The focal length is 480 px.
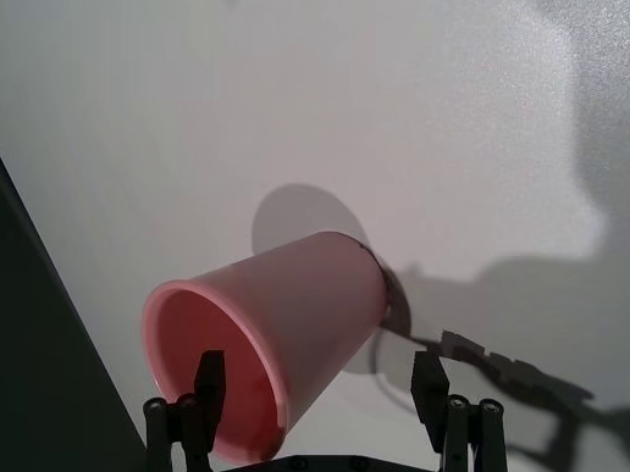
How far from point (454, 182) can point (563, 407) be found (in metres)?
0.09

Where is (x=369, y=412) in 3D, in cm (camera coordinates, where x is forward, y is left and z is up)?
(23.3, -2.6, -8.6)

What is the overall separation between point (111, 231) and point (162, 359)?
6.93 inches

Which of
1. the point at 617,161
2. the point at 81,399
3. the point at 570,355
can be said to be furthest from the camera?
the point at 81,399

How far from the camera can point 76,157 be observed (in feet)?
1.06

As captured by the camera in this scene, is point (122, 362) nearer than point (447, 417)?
No

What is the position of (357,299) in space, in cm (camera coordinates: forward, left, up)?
(18.3, -1.6, -2.4)

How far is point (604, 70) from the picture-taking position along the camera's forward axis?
14.0 cm

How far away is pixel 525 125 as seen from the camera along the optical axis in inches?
6.15

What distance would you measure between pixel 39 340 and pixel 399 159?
31.45 inches

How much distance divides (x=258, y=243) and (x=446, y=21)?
5.29 inches

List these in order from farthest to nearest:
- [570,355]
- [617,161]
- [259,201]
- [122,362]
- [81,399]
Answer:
[81,399], [122,362], [259,201], [570,355], [617,161]

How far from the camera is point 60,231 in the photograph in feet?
1.22

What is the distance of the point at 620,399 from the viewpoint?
164 millimetres

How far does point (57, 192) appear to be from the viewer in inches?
13.96

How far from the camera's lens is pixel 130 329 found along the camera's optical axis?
1.147 feet

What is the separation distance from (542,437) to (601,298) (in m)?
0.06

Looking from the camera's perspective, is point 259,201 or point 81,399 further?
point 81,399

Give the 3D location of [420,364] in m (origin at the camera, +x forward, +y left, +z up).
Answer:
(0.174, -0.038, -0.046)

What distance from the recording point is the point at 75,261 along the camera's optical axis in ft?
1.22

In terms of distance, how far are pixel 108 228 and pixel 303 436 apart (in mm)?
191

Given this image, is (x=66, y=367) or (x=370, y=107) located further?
(x=66, y=367)

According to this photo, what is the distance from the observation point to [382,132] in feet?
0.61
